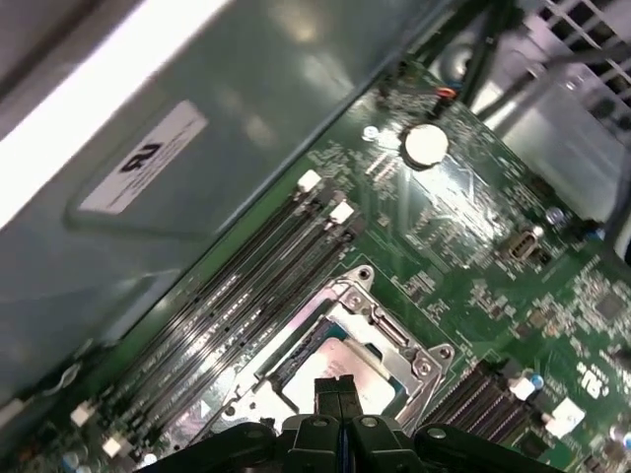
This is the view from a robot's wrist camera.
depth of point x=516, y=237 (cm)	18.9
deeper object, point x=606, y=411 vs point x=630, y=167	point x=606, y=411
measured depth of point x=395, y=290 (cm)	19.3
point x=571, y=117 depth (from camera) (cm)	20.9
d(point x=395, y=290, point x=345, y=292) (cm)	2.6
